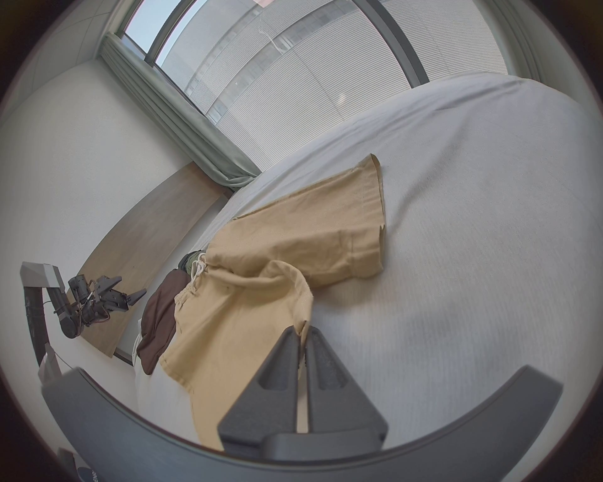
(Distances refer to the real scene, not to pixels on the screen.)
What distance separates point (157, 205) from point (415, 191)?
130.1 cm

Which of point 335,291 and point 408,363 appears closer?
point 408,363

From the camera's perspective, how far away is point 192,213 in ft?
3.405

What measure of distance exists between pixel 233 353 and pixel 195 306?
0.803 feet

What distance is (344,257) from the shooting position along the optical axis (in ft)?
0.423

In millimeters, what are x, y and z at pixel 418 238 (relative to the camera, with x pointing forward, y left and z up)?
(118, -97, 2)

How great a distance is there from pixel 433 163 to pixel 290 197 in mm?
231

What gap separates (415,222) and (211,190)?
4.669 feet

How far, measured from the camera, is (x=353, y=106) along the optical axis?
33.44 inches

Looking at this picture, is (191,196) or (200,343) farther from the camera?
(191,196)

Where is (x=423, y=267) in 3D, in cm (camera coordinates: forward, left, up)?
(10.2, -8.9, -1.9)

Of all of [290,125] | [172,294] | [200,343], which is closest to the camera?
[200,343]

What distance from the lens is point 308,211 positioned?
0.249 metres

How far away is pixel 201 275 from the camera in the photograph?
375 mm

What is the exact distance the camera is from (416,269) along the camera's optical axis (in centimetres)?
10.5

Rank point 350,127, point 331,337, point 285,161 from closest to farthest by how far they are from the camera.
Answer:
point 331,337
point 350,127
point 285,161

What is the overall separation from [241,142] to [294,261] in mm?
1403

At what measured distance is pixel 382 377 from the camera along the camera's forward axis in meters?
0.074

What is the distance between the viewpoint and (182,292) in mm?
392

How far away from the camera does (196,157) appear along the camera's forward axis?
1.071 metres

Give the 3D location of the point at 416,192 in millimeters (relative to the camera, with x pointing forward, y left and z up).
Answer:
(148, -124, 53)

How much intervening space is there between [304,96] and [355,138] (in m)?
0.828

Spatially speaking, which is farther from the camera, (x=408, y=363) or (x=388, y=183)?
(x=388, y=183)
